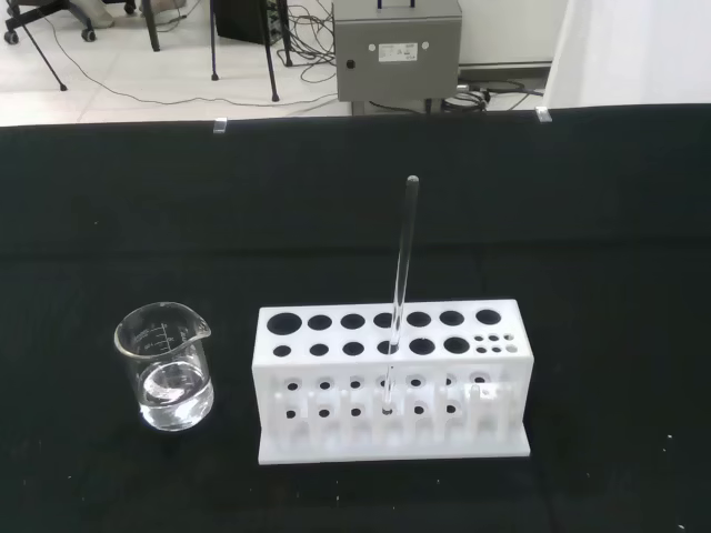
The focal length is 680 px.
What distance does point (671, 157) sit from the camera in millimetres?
956

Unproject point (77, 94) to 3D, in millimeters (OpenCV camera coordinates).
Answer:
(-1202, -740, 2924)

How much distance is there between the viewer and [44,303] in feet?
2.431

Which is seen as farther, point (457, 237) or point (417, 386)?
point (457, 237)

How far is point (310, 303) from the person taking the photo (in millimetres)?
733

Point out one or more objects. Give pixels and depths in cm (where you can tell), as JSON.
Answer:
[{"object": "small clear beaker", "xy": [164, 365]}, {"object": "thin glass rod", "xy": [400, 269]}, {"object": "grey box", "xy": [398, 49], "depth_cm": 241.1}, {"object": "white test tube rack", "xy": [391, 379], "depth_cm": 56.2}]

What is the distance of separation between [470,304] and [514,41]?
248.3cm

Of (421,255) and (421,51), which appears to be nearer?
(421,255)

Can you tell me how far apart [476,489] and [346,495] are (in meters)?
0.106

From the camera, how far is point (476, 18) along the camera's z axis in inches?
107.91

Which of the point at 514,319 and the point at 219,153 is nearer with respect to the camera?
the point at 514,319

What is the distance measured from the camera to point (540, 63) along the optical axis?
287.7 cm

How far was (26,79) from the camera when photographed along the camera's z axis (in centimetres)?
305.5

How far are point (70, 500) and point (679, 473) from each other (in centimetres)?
49.8

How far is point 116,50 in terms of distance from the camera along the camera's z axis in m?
3.286

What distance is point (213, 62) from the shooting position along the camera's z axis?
10.124 ft

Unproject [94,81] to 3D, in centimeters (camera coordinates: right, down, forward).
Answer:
(-116.6, -82.5, 302.8)

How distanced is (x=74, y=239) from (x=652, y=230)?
699mm
